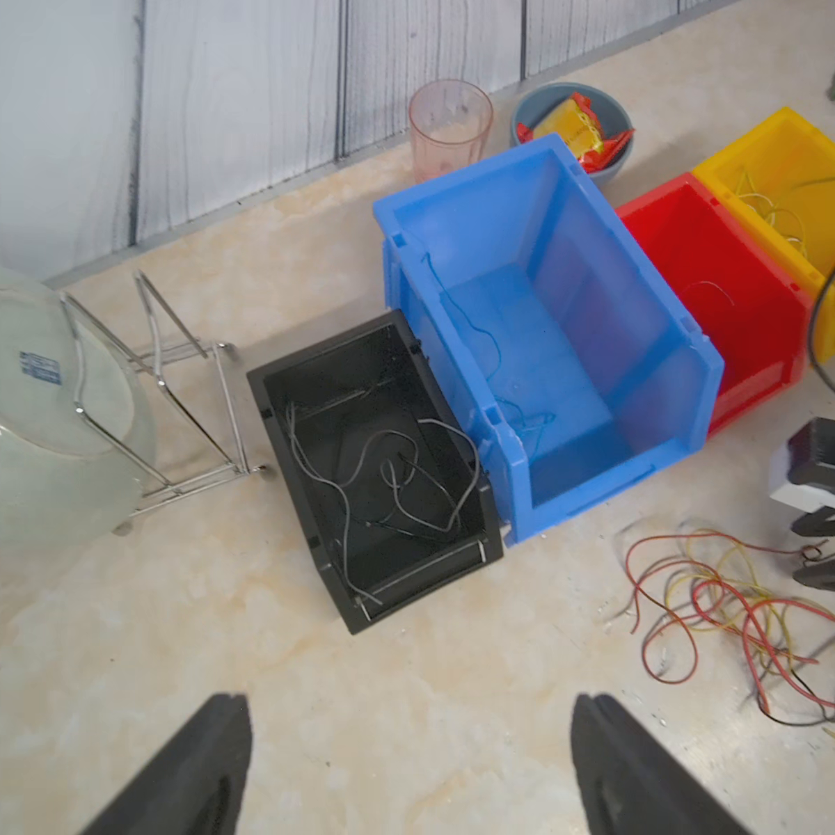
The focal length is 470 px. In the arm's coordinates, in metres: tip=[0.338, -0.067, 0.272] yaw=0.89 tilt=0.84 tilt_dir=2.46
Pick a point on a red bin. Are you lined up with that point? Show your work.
Red bin: at (749, 305)
Spot straight below the gripper: (397, 656)
Offset right in the image: about 0.278 m
Offset up in the image: about 0.238 m
Image right, in the arm's axes = (cos(yaw), sin(yaw)) = (cos(0.89), sin(0.89)) = (0.629, 0.777)
Image up, in the arm's axes = (-sin(yaw), cos(yaw)) = (-0.777, 0.629)
Move = offset right * image right + offset up * image up = 0.278 * (0.629, 0.777) + 0.238 * (-0.777, 0.629) = (-0.010, 0.366) m
Target = tip + move = (0.338, -0.067) + (-0.010, 0.366) = (0.328, 0.299) m
Length of the move = sqrt((-0.010)^2 + 0.366^2) = 0.366 m
Lined up (within 0.02 m)? 0.366 >= 0.02, so no
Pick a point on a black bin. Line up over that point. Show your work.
Black bin: at (354, 387)
Spot straight below the gripper: (397, 656)
Offset right in the image: about -0.034 m
Offset up in the image: about 0.193 m
Image right, in the arm's axes = (cos(yaw), sin(yaw)) = (cos(0.89), sin(0.89)) = (0.629, 0.777)
Image up, in the arm's axes = (-sin(yaw), cos(yaw)) = (-0.777, 0.629)
Move = offset right * image right + offset up * image up = -0.034 * (0.629, 0.777) + 0.193 * (-0.777, 0.629) = (-0.171, 0.095) m
Target = tip + move = (0.338, -0.067) + (-0.171, 0.095) = (0.167, 0.028) m
Length of the move = sqrt((-0.171)^2 + 0.095^2) = 0.196 m
Lined up before the move (within 0.02 m)? 0.196 >= 0.02, so no
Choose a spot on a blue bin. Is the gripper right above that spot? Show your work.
Blue bin: at (577, 367)
Spot straight below the gripper: (397, 656)
Offset right in the image: about 0.155 m
Offset up in the image: about 0.213 m
Image right, in the arm's axes = (cos(yaw), sin(yaw)) = (cos(0.89), sin(0.89)) = (0.629, 0.777)
Image up, in the arm's axes = (-sin(yaw), cos(yaw)) = (-0.777, 0.629)
Move = offset right * image right + offset up * image up = 0.155 * (0.629, 0.777) + 0.213 * (-0.777, 0.629) = (-0.068, 0.254) m
Target = tip + move = (0.338, -0.067) + (-0.068, 0.254) = (0.270, 0.187) m
Length of the move = sqrt((-0.068)^2 + 0.254^2) = 0.263 m
Lined up (within 0.02 m)? 0.263 >= 0.02, so no
